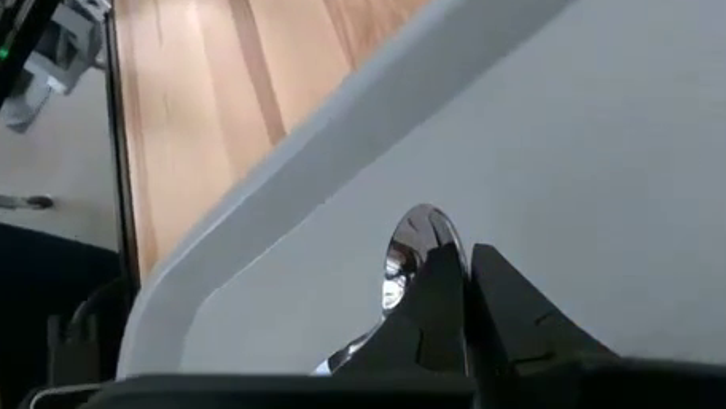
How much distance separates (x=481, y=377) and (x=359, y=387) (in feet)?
0.163

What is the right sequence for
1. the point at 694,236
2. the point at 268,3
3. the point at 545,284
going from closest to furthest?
the point at 694,236 < the point at 545,284 < the point at 268,3

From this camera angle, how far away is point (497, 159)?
15.4 centimetres

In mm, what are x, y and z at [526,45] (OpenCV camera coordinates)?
(50, -49, 153)

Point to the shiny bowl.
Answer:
(417,247)

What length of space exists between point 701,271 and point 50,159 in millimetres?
3275

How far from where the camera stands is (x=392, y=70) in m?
0.169

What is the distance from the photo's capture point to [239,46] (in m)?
0.270

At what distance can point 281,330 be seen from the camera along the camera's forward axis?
214 millimetres

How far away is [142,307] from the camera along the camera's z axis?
0.831 ft

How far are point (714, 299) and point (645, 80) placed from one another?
5.6 centimetres

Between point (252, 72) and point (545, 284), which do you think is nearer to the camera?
point (545, 284)

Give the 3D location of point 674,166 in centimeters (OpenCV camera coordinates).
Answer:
(7.6, -0.9, 11.9)

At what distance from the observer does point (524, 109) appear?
15.0 cm

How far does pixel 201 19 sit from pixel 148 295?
0.527 feet

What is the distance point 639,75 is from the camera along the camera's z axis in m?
0.128

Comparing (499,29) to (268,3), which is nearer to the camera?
(499,29)

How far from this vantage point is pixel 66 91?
1.741m
